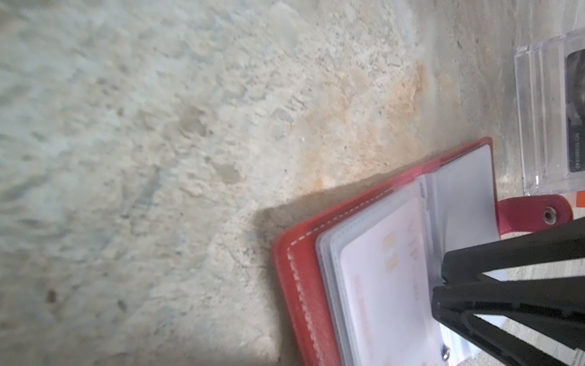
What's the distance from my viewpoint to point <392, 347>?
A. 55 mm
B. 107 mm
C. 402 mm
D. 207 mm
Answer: B.
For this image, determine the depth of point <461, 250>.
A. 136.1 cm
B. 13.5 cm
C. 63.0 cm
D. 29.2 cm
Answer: B.
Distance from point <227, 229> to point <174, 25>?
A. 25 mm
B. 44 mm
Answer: B.
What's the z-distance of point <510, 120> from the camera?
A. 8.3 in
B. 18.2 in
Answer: A.
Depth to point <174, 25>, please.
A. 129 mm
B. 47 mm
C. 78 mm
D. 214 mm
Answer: C.
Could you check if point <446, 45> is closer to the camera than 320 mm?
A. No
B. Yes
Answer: B.
